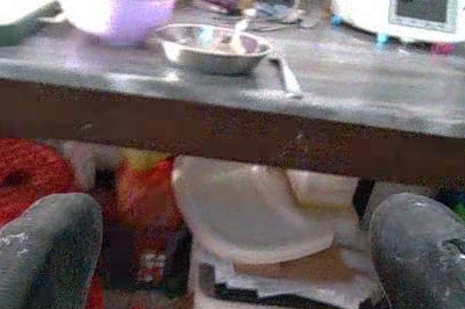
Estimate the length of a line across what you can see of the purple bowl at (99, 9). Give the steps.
Real size ≈ 12.4 cm
Edge pixels: (61, 5), (170, 18)
Size in the image = √((170 − 61)² + (18 − 5)²) = 110 px
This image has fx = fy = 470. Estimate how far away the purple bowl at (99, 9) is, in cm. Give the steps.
Distance from the camera = focal length × real size ÷ size in the image = 470 × 12.4 ÷ 110 = 53.0 cm
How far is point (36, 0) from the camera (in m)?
0.63
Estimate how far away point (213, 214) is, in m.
1.02
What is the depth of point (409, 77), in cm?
61.6
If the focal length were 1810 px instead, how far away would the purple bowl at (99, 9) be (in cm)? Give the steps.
Distance from the camera = focal length × real size ÷ size in the image = 1810 × 12.4 ÷ 110 = 204.0 cm
